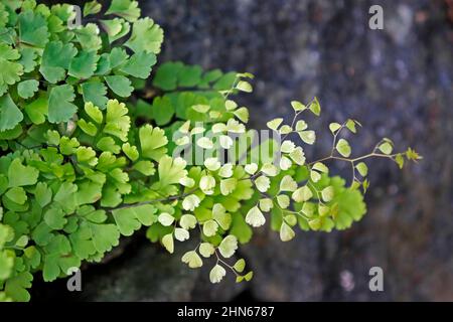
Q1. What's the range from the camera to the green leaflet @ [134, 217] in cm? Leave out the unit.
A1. 33.0

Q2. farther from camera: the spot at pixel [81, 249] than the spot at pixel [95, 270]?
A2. No

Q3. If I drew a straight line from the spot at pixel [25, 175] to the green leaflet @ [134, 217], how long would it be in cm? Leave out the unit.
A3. 4.3

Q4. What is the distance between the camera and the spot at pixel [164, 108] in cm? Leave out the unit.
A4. 35.9

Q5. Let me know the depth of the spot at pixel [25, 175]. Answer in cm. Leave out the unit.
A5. 32.1

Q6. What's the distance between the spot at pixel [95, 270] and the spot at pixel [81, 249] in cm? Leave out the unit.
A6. 8.0

